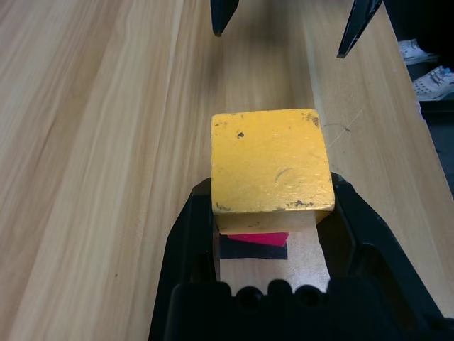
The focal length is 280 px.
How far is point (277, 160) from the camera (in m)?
0.10
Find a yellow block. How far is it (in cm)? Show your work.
Location: (272, 186)
Edge pixels: (211, 174), (328, 168)
Apparent size = √((328 − 211)² + (174 − 168)²) = 117 px
Actual size ≈ 3.9 cm
Depth = focal length × actual size ÷ apparent size = 280 × 3.9 ÷ 117 = 9.3 cm
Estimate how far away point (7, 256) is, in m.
0.21
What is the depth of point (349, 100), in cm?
25.4
